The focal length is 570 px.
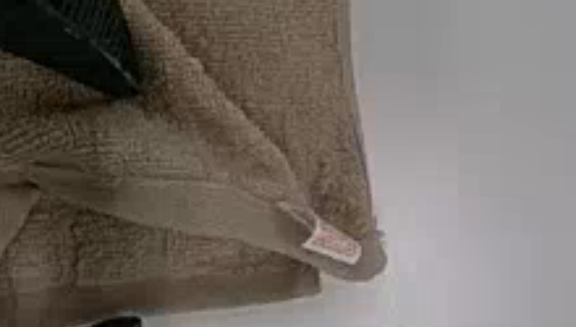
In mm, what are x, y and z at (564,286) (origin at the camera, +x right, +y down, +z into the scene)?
(147, 65, 285)

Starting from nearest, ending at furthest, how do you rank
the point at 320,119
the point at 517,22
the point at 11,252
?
1. the point at 11,252
2. the point at 320,119
3. the point at 517,22

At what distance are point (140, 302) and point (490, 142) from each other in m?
0.168

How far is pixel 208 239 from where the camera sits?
8.48 inches

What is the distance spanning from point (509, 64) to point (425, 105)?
0.053 meters

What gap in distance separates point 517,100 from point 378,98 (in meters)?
0.078

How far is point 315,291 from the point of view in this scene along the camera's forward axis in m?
0.229

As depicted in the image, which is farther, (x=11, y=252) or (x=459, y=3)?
(x=459, y=3)

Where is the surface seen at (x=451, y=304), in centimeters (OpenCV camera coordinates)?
(7.7, 6.6, 25.6)

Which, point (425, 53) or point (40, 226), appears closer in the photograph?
point (40, 226)

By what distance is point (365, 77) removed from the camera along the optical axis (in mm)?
234

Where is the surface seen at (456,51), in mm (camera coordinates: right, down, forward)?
(76, -50, 251)

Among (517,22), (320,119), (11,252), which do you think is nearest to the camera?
(11,252)

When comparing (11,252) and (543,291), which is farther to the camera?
(543,291)

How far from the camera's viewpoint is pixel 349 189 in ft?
0.763

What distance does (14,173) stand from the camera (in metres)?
0.193

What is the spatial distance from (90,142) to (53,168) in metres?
0.014

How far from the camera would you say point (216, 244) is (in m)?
0.217

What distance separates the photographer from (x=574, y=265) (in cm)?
28.7

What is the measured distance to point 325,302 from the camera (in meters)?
0.231

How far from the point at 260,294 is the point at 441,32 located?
136 mm

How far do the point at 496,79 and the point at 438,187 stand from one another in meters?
0.059

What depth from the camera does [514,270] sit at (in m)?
0.271
